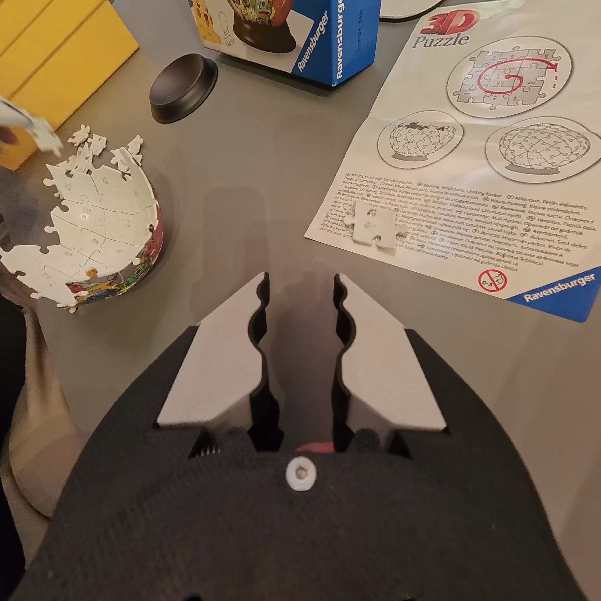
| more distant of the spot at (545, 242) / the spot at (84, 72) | the spot at (84, 72) |
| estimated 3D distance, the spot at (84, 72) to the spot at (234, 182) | 349mm |
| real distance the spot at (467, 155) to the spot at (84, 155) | 412mm |
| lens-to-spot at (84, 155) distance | 312mm |
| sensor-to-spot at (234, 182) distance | 215mm |
